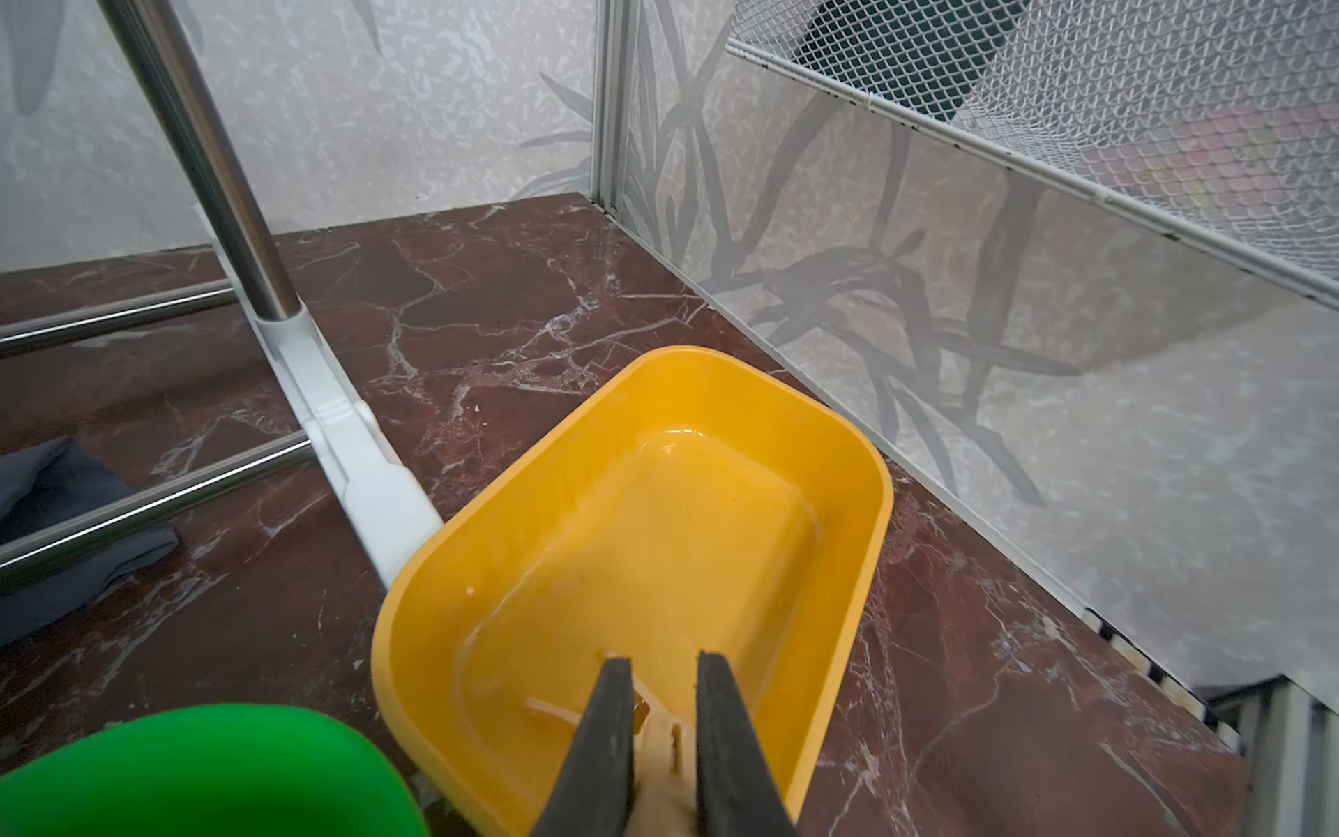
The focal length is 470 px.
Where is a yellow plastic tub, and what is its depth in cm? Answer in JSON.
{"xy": [685, 524], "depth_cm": 28.8}
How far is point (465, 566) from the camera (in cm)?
20.7
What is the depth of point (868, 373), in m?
0.438
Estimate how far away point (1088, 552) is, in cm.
34.5
